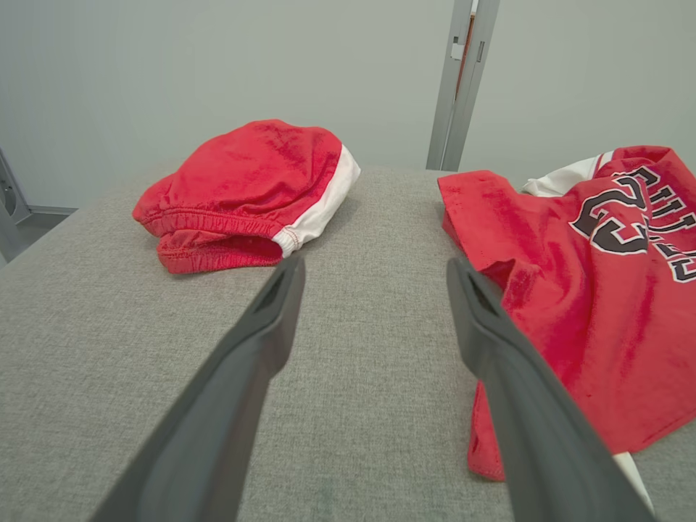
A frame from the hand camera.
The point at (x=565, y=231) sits 30 cm from the camera.
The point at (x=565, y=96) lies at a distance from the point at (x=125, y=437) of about 82 cm.
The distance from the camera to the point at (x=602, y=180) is 31 cm.
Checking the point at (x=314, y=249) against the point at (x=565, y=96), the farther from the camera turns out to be the point at (x=565, y=96).
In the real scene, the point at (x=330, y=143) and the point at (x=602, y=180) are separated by 25 cm, point to point.
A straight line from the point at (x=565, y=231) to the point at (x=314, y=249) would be 22 cm long.
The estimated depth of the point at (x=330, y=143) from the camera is 32 cm.
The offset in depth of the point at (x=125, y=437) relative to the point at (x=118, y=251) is -11 cm.
